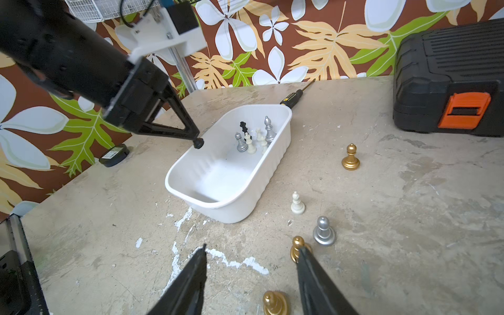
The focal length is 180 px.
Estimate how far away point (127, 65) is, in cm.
17.5
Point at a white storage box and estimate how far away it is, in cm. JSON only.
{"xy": [219, 178], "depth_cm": 35.2}
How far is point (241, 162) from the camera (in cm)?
36.9
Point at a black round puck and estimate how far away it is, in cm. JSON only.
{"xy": [116, 154], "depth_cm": 53.6}
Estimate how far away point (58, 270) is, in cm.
31.0
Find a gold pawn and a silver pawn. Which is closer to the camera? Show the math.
Gold pawn: pixel (350, 162), depth ≈ 27.8 cm
Silver pawn: pixel (324, 234), depth ≈ 21.0 cm
Compare the depths: 21.0 < 27.8
Answer: silver pawn
